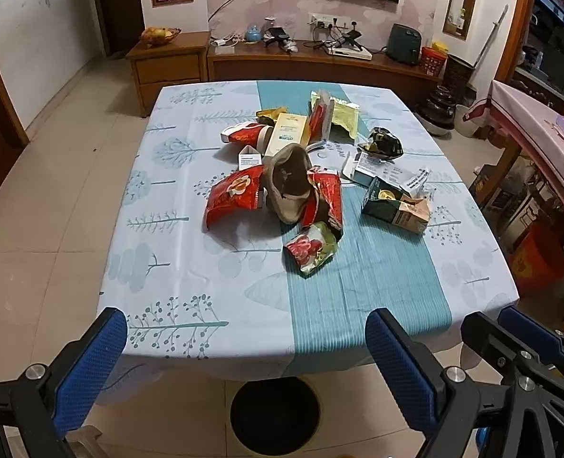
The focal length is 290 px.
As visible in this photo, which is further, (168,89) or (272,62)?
(272,62)

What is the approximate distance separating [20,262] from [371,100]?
1.581 metres

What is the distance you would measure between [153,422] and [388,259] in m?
0.858

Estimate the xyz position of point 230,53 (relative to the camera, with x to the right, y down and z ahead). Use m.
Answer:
(-0.299, -1.133, 1.618)

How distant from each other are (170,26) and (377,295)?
2.090 metres

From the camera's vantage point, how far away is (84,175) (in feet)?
4.404

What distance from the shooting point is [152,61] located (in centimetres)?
140.8

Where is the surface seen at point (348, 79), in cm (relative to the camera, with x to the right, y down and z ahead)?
(49.0, -102.7, 180.9)

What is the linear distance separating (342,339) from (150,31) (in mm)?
1847

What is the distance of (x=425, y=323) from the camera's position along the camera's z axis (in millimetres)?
342

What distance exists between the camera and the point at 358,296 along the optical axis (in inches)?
14.12

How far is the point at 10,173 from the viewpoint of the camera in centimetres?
131.0

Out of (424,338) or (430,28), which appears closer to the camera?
(424,338)

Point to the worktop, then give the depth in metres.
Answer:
(195, 288), 0.342 metres

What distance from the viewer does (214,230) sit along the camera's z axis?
39.8 centimetres

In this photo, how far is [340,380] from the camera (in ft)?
2.889

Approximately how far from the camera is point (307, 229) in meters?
0.384

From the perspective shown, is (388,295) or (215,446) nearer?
(388,295)
